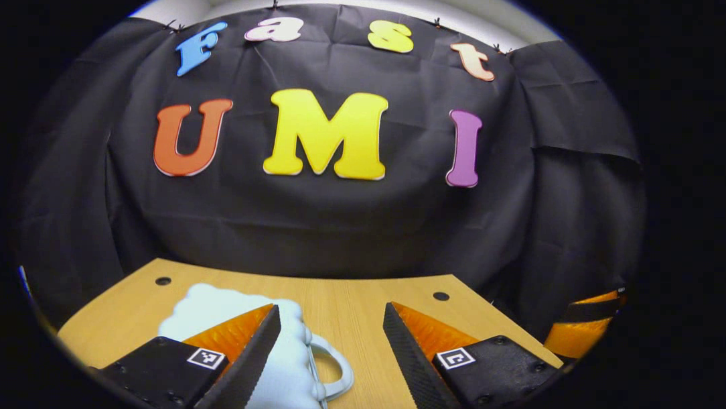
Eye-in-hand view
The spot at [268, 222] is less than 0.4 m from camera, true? Nope.
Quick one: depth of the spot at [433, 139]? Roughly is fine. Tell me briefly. The range from the camera to the spot at [433, 139] is 0.62 m.
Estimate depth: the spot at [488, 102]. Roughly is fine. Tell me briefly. Seen from the camera, the spot at [488, 102] lies at a depth of 0.65 m.
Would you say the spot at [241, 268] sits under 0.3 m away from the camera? Nope.
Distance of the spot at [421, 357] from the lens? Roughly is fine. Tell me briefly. The camera is separated from the spot at [421, 357] by 0.07 m.
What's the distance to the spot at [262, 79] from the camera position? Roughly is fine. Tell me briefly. Looking through the camera, the spot at [262, 79] is about 0.50 m away.
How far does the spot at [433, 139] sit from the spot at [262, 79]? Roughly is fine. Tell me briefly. The distance of the spot at [262, 79] from the spot at [433, 139] is about 0.57 m.
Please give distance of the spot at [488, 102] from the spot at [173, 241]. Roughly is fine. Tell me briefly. A string stretched from the spot at [488, 102] to the spot at [173, 241] would measure 1.29 m.
